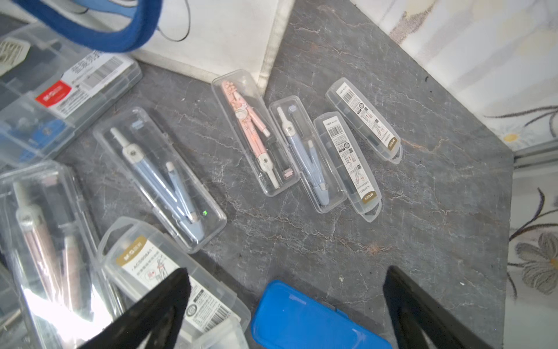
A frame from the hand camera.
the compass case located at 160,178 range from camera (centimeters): 19.5
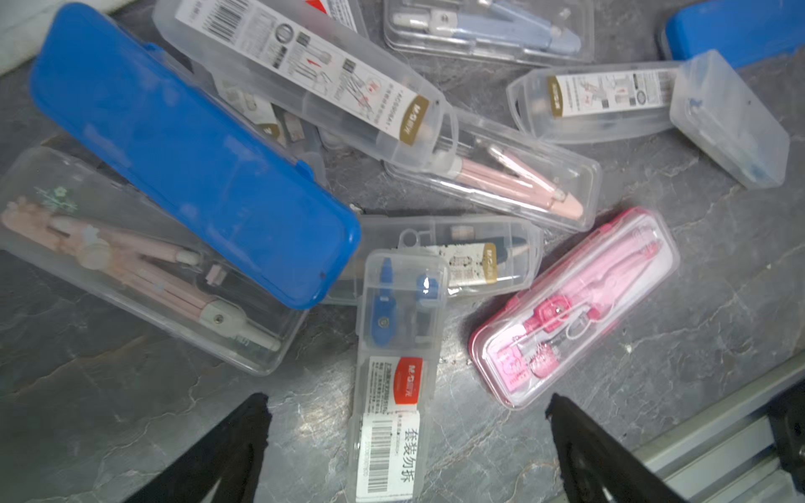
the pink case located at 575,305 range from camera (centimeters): 17.4
